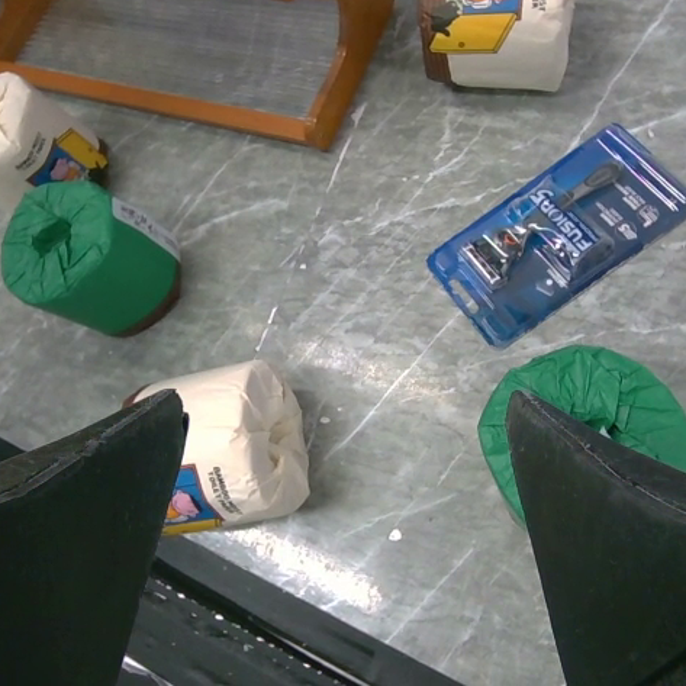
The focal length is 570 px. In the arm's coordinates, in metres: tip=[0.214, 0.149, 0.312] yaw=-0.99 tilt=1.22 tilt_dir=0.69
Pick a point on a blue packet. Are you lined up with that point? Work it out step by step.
Blue packet: pixel (605, 200)
Spot straight below the gripper: (477, 484)
Offset right in the image ≈ 0.115 m
Offset up in the image ≈ 0.219 m
Image right, in the arm's axes = (cos(yaw), sin(yaw)) = (cos(-0.99), sin(-0.99)) = (0.549, -0.836)
Image up, in the arm's axes = (-sin(yaw), cos(yaw)) = (0.836, 0.549)
Move = offset right × image right + offset up × image up = 0.115 × (0.549, -0.836) + 0.219 × (0.836, 0.549) = (0.246, 0.024) m
Target = tip + move = (0.214, 0.149) + (0.246, 0.024) = (0.460, 0.173) m
Distance to move = √(0.246² + 0.024²) = 0.247 m
Lined up (within 0.02 m)? 0.247 ≥ 0.02, so no
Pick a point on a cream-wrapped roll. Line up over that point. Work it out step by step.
Cream-wrapped roll: pixel (244, 461)
Spot straight below the gripper: (477, 484)
Offset right in the image ≈ -0.137 m
Offset up in the image ≈ 0.008 m
Image right, in the arm's axes = (cos(yaw), sin(yaw)) = (cos(-0.99), sin(-0.99)) = (0.549, -0.836)
Image up, in the arm's axes = (-sin(yaw), cos(yaw)) = (0.836, 0.549)
Move = offset right × image right + offset up × image up = -0.137 × (0.549, -0.836) + 0.008 × (0.836, 0.549) = (-0.069, 0.119) m
Target = tip + move = (0.214, 0.149) + (-0.069, 0.119) = (0.145, 0.268) m
Distance to move = √((-0.069)² + 0.119²) = 0.138 m
Lined up before the move (within 0.02 m)? 0.138 ≥ 0.02, so no
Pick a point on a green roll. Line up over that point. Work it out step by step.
Green roll: pixel (86, 258)
Spot straight below the gripper: (477, 484)
Offset right in the image ≈ -0.282 m
Offset up in the image ≈ 0.168 m
Image right, in the arm's axes = (cos(yaw), sin(yaw)) = (cos(-0.99), sin(-0.99)) = (0.549, -0.836)
Image up, in the arm's axes = (-sin(yaw), cos(yaw)) = (0.836, 0.549)
Move = offset right × image right + offset up × image up = -0.282 × (0.549, -0.836) + 0.168 × (0.836, 0.549) = (-0.014, 0.328) m
Target = tip + move = (0.214, 0.149) + (-0.014, 0.328) = (0.200, 0.477) m
Distance to move = √((-0.014)² + 0.328²) = 0.328 m
Lined up before the move (within 0.02 m)? 0.328 ≥ 0.02, so no
